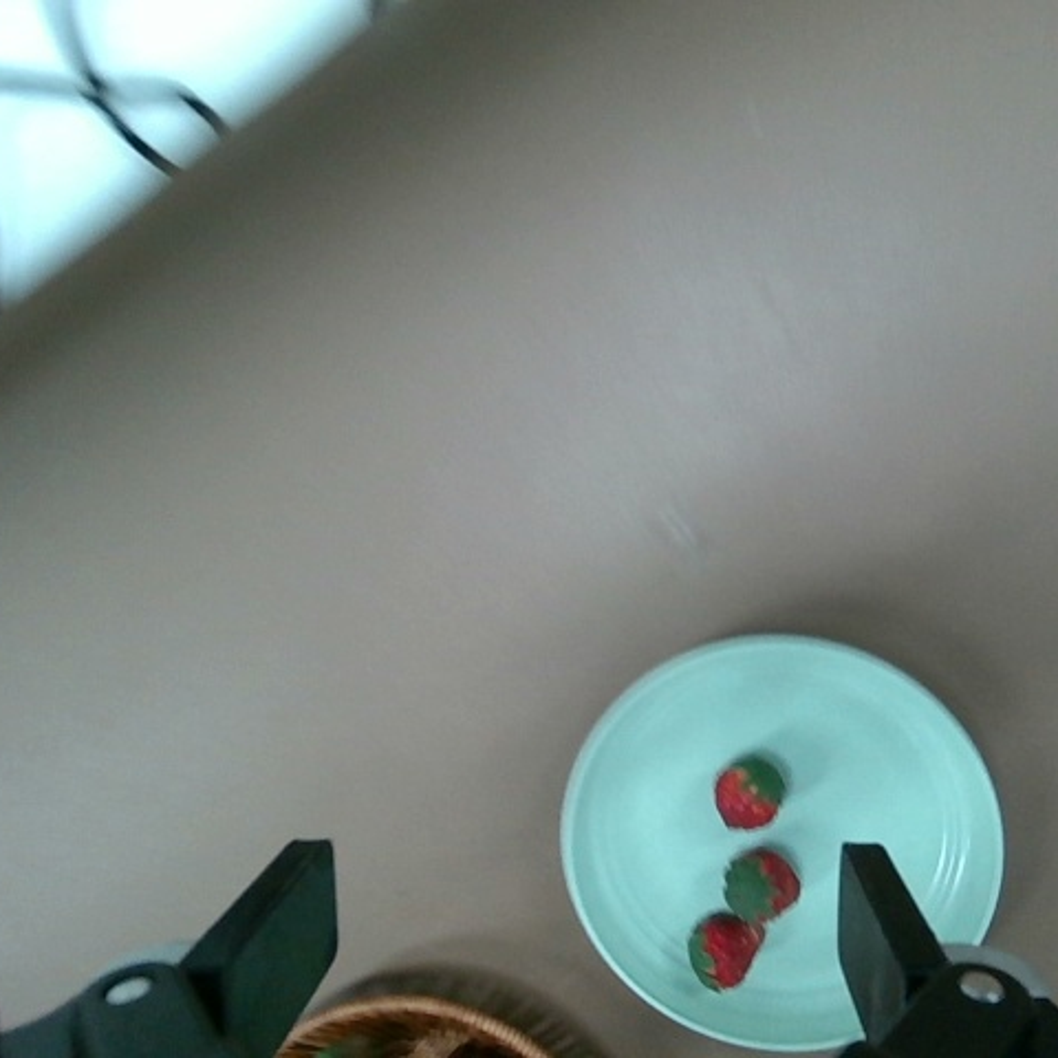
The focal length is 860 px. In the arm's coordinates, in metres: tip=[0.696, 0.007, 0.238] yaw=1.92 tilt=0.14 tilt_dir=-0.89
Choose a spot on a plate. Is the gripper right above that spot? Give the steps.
Plate: at (660, 796)
Going straight down, the gripper lands at: (692, 599)
Error right in the image ≈ -0.017 m
Error up in the image ≈ -0.095 m
Image right, in the arm's axes = (cos(yaw), sin(yaw)) = (cos(1.92), sin(1.92)) = (-0.342, 0.940)
Image up, in the arm's axes = (-sin(yaw), cos(yaw)) = (-0.940, -0.342)
Move = error right × image right + error up × image up = -0.017 × (-0.342, 0.940) + (-0.095) × (-0.940, -0.342) = (0.095, 0.017) m
New position = tip + move = (0.696, 0.007) + (0.095, 0.017) = (0.791, 0.024) m
Distance to move = √(0.095² + 0.017²) = 0.097 m
Lined up (within 0.02 m)? 0.097 ≥ 0.02, so no
